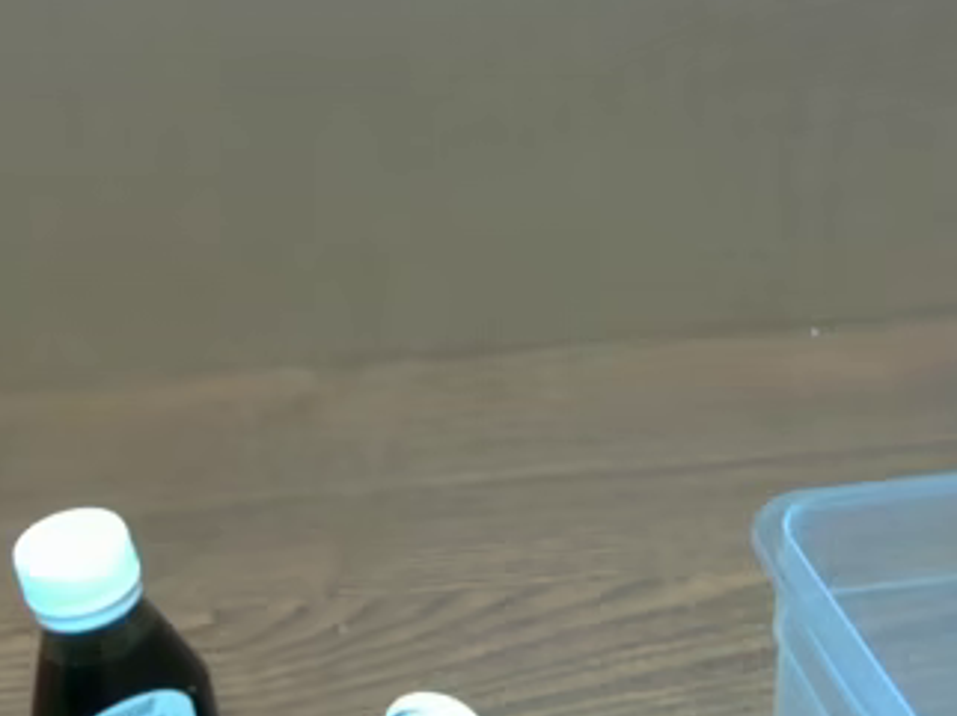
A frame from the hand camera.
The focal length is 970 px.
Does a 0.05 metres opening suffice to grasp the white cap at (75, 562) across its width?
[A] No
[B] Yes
[B] Yes
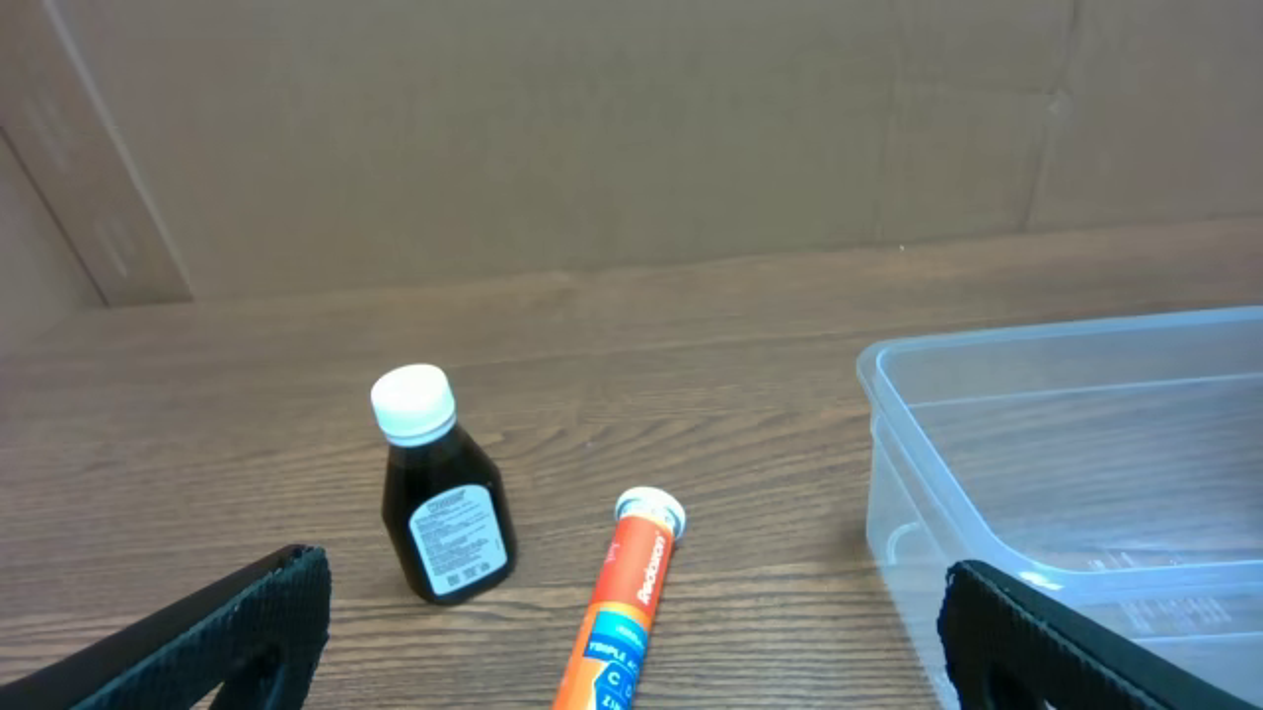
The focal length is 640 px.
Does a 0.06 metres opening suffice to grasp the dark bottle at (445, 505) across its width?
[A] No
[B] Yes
[B] Yes
